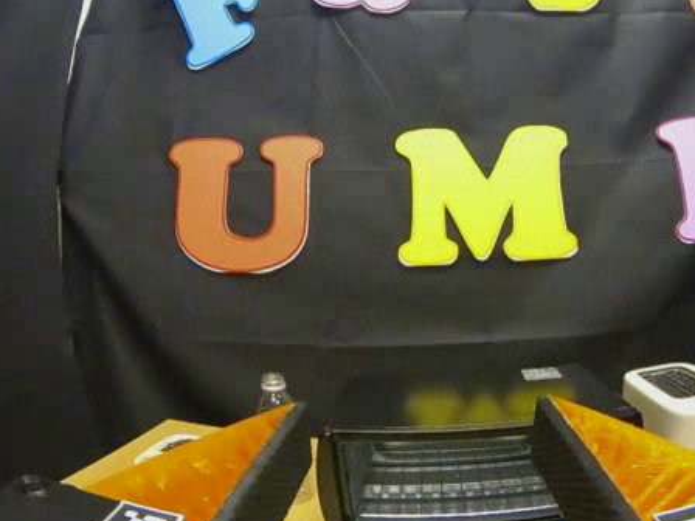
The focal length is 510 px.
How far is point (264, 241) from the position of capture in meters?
0.938

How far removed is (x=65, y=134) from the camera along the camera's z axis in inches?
36.32

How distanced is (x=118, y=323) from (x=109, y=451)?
35.3cm

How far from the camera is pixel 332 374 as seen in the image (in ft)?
3.003

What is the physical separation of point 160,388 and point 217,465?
967 mm

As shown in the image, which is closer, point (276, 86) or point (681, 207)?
point (681, 207)

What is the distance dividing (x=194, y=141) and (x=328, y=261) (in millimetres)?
386

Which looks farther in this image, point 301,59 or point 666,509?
point 301,59

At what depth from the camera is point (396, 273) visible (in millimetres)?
907

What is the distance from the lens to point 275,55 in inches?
37.12

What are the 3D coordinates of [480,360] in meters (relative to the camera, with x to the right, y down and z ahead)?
(0.234, 0.212, 0.866)

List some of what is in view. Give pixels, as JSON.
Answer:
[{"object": "oven", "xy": [441, 478]}]

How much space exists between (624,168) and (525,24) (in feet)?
1.332

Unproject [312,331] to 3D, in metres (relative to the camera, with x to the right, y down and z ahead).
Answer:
(-0.067, 0.151, 0.923)

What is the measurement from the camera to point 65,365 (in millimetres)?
909

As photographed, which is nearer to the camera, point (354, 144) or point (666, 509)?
point (666, 509)

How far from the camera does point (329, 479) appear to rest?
46.2cm

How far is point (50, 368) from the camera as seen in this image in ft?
2.857
